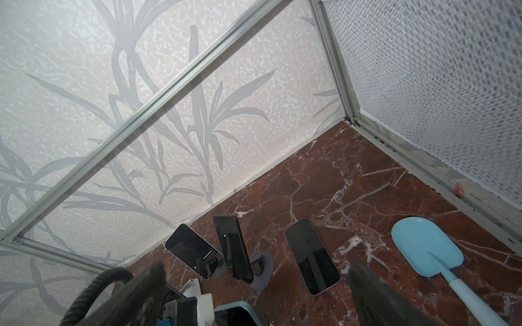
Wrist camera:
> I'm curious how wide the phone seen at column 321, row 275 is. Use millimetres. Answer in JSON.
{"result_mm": 69}
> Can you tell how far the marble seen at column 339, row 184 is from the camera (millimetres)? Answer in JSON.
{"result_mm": 477}
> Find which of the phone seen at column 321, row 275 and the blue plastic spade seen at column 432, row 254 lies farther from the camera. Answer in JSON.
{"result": "phone"}
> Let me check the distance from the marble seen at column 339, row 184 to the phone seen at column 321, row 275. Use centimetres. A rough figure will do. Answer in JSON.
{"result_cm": 21}
